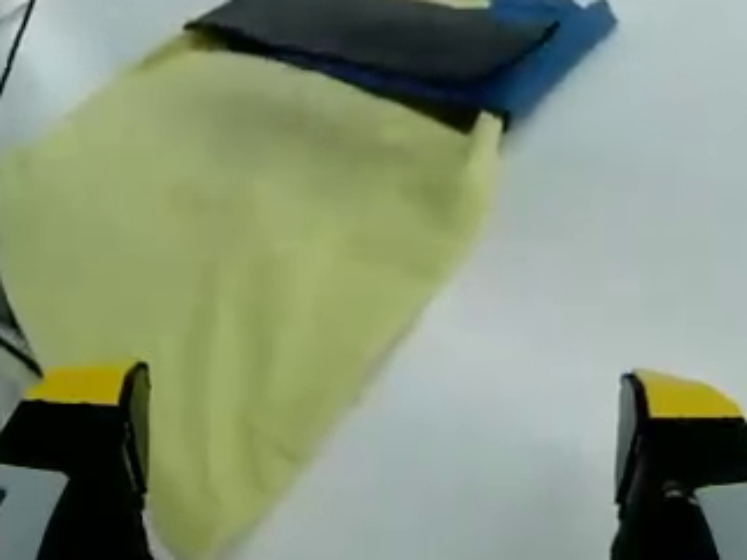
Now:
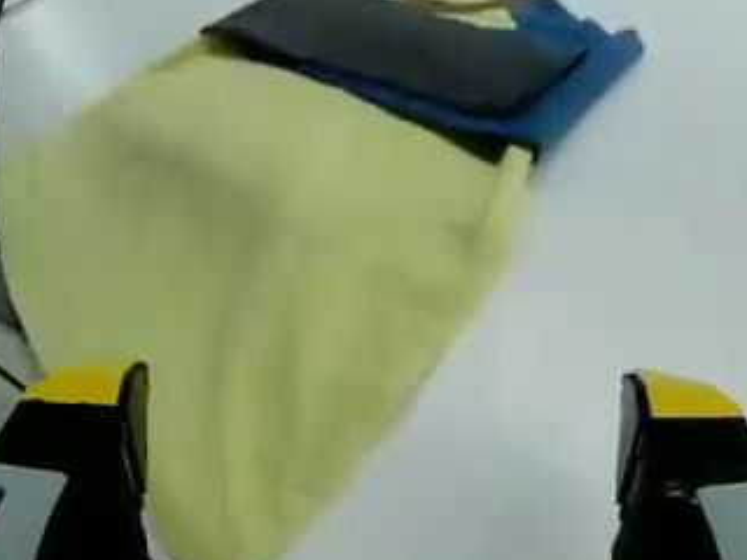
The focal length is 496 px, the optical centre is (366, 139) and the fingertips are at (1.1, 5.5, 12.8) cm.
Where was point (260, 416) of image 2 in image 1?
[240, 386]
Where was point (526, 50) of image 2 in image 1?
[499, 25]
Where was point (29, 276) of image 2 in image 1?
[23, 275]
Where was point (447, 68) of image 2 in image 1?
[420, 47]
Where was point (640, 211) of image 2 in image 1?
[614, 174]
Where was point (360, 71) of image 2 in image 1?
[337, 55]
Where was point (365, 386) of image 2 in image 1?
[340, 351]
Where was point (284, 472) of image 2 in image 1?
[264, 439]
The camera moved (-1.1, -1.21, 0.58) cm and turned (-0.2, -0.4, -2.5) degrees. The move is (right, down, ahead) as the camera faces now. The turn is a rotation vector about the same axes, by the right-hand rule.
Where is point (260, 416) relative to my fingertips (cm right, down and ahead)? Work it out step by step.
In image 1: (240, 386)
Lens distortion: too large to triangulate
Depth by eye ≈ 15.7 cm
Right of the camera ≈ -3.9 cm
Down from the camera ≈ 10.1 cm
From the fingertips = (right, down, depth) − fingertips = (-3.9, 10.1, 15.7) − (1.1, 5.5, 12.8) = (-5.0, 4.6, 2.9) cm
If I closed now, would that point be between the fingertips? no
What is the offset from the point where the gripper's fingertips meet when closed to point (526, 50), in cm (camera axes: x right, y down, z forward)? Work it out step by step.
In image 1: (499, 25)
Lens distortion: too large to triangulate
Depth by eye ≈ 30.9 cm
Right of the camera ≈ 10.5 cm
Down from the camera ≈ -5.9 cm
From the fingertips = (right, down, depth) − fingertips = (10.5, -5.9, 30.9) − (1.1, 5.5, 12.8) = (9.4, -11.4, 18.1) cm
If I closed now, would that point be between the fingertips? no
